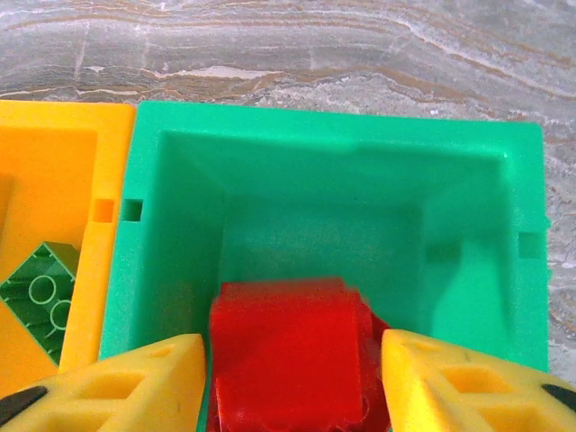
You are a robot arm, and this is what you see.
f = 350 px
what's the camera-frame offset from the blurred red brick at (283, 351) to the yellow-orange bin at (45, 162) (left/right, up/down, forward/back)?
a) 4.2 in right, 2.3 in down, 2.5 in forward
b) 4.2 in right, 2.3 in up, 2.5 in forward
c) 4.2 in left, 2.3 in up, 2.5 in forward
d) 4.2 in left, 2.3 in down, 2.5 in forward
-> c
Imagine sliding the green brick at (40, 283) to where the green bin at (270, 153) is: how far left/right, up/down and forward/back does it go, by the camera's axes?
a) 4.3 in right, 2.1 in down, 1.7 in back
b) 4.3 in right, 2.1 in up, 1.7 in back
c) 4.3 in left, 2.1 in up, 1.7 in back
d) 4.3 in left, 2.1 in down, 1.7 in back
-> b
